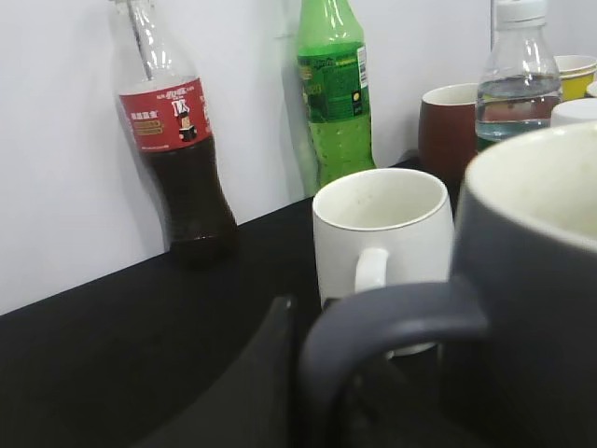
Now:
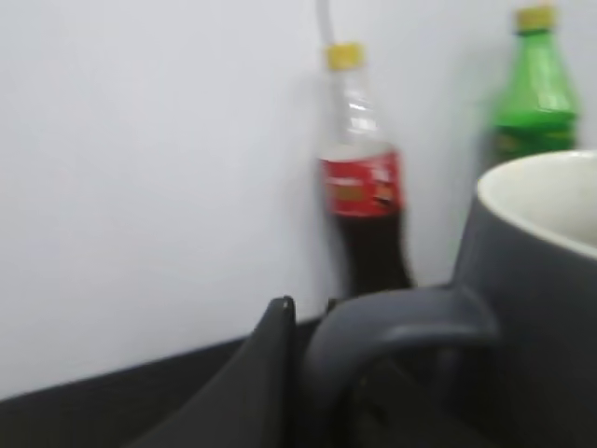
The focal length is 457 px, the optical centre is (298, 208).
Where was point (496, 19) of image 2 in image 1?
out of view
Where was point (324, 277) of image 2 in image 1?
[149, 222]
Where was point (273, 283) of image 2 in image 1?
[93, 233]
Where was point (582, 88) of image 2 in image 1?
[376, 23]
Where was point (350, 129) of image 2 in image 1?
[147, 62]
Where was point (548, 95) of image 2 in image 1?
[340, 26]
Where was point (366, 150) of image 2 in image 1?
[166, 82]
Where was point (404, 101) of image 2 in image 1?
[209, 34]
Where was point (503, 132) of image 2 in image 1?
[301, 62]
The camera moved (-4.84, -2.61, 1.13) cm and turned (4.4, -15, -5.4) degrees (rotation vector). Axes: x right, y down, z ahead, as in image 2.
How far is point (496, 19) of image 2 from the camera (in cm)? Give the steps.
In image 1: out of view, so can't triangulate
Estimated depth ≈ 38.8 cm
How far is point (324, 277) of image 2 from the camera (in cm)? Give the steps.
In image 1: (149, 222)
Lens distortion: small
Corrected for the turn = (149, 222) rotated by (-4.4, 15, 5.4) degrees = (271, 248)
Disparity in x = 271 - 324 = -53 px
Pixels from centre = 271 - 298 = -27 px
Depth = (focal length × move right - pixels from centre × move ahead) / disparity = (457 × (-4.84) - (-27) × 1.13) / (-53) = (-2211.88 - (-30.51)) / (-53) = -2181.37 / (-53) = 41.2 cm
